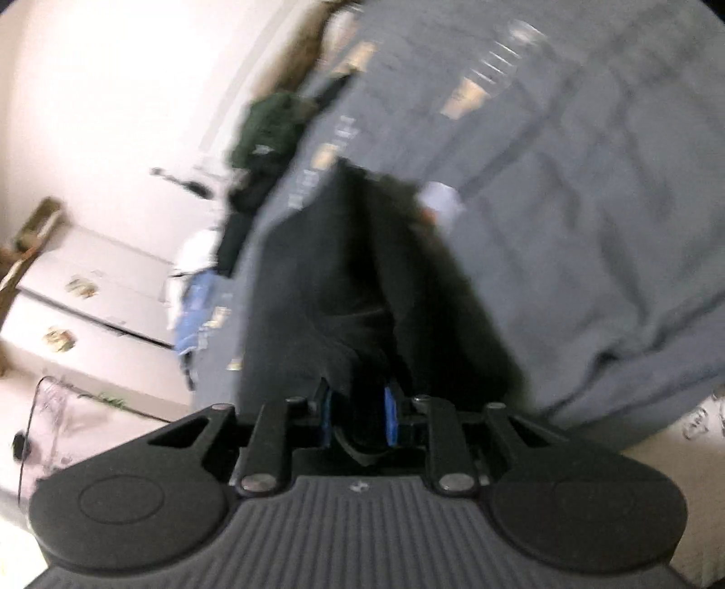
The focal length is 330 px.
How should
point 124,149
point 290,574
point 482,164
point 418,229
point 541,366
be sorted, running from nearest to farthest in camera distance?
point 290,574 < point 541,366 < point 482,164 < point 418,229 < point 124,149

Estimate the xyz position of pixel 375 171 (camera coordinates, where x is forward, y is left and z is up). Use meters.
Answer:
(0.378, -0.020, 0.156)

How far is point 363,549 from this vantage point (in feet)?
0.135

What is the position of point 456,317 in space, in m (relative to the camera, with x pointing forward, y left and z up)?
(0.201, -0.060, -0.008)

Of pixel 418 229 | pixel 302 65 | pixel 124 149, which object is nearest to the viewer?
pixel 418 229

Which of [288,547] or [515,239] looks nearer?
[288,547]

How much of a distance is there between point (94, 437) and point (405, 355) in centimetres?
258.8

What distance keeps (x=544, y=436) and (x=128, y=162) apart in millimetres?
2475

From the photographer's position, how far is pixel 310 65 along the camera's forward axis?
115.3cm

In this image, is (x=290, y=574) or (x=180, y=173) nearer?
(x=290, y=574)

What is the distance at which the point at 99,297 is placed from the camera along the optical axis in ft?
6.184

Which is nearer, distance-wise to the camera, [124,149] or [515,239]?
[515,239]

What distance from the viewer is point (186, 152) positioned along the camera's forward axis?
174.6 centimetres

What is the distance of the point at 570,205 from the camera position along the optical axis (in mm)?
154

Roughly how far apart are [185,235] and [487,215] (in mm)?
2531

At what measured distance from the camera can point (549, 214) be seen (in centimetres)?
16.5

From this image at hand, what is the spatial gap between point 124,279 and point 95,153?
980 millimetres

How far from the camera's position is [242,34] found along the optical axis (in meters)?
1.214

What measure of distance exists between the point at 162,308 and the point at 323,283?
2.491 m

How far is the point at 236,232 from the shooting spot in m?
0.897

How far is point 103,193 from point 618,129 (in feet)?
8.947

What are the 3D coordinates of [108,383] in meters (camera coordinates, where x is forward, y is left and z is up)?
(1.699, 1.619, -0.515)

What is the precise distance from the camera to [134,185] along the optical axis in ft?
6.118
